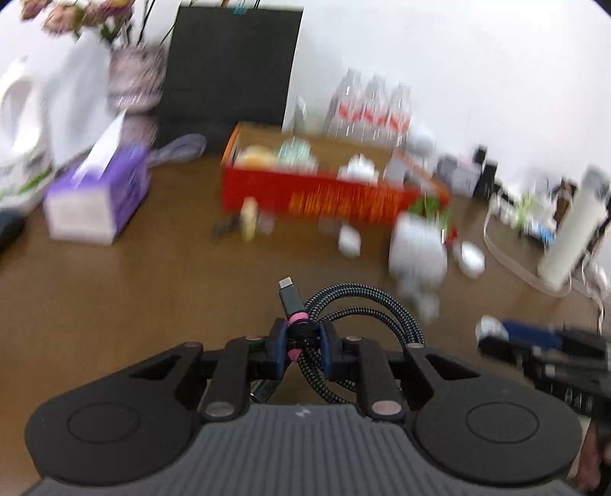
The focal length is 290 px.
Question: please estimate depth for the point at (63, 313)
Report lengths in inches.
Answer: 7.2 in

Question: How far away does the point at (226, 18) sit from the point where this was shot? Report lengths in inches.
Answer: 15.1 in

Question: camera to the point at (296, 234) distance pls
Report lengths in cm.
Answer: 34.6 cm

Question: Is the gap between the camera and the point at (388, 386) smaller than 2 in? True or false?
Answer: False

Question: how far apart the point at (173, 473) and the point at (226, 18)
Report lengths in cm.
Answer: 61.2 cm

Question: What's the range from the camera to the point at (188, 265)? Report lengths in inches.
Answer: 10.5 in

